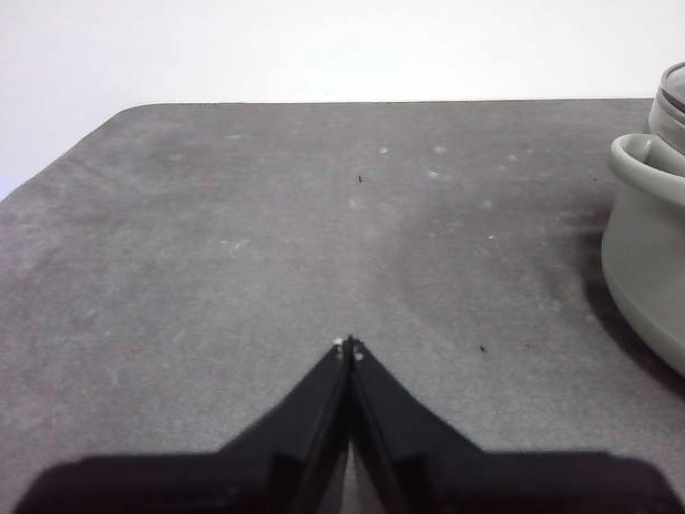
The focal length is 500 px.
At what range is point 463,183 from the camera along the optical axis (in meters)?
0.50

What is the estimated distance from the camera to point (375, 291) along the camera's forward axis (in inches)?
14.09

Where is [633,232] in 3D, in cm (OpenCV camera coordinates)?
(16.1, -1.4, 27.8)

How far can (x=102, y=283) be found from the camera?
0.38 m

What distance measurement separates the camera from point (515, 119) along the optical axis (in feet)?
2.17

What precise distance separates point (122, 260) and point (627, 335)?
36.5 centimetres

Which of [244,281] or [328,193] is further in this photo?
[328,193]

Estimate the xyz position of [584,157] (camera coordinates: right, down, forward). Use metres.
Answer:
(0.264, -0.108, 0.548)

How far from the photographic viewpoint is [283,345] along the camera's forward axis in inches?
12.39

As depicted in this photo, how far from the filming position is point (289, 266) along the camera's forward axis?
388 millimetres

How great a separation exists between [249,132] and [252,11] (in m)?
0.18

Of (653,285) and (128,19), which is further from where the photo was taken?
(128,19)

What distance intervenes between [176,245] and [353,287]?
6.21 inches

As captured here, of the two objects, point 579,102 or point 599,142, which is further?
point 579,102

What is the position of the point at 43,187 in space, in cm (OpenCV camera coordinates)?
(-30.5, -7.1, 52.1)

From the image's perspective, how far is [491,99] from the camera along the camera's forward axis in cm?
74.2

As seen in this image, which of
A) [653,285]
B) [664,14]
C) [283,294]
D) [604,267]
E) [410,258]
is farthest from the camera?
[664,14]

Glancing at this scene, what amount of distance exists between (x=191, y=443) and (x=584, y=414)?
20.3 centimetres

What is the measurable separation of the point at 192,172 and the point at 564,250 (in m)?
0.38

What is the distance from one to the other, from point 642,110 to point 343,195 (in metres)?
0.47

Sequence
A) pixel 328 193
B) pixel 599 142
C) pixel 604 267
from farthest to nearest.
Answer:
pixel 599 142
pixel 328 193
pixel 604 267

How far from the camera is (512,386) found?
0.921 feet

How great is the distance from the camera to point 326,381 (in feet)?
0.34
